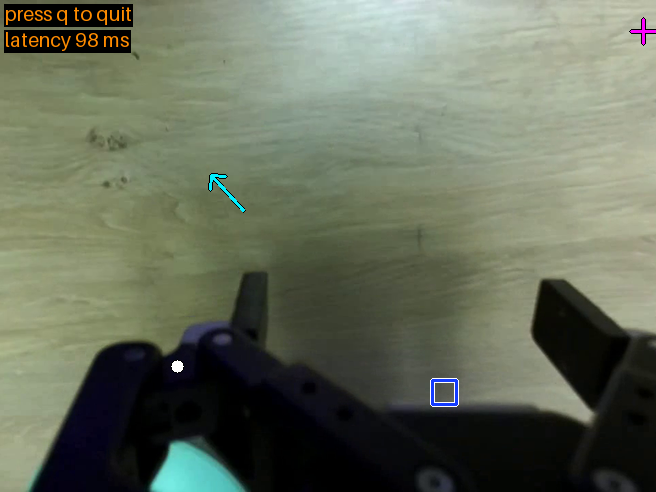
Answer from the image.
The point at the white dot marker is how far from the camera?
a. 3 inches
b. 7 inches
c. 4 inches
c. 4 inches
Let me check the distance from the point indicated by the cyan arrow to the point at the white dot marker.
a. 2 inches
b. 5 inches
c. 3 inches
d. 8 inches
d. 8 inches
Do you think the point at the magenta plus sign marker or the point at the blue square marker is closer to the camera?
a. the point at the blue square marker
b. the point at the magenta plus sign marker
b. the point at the magenta plus sign marker
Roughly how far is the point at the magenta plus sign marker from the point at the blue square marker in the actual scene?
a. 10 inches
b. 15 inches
a. 10 inches
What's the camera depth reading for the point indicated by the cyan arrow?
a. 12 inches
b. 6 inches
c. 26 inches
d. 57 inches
a. 12 inches
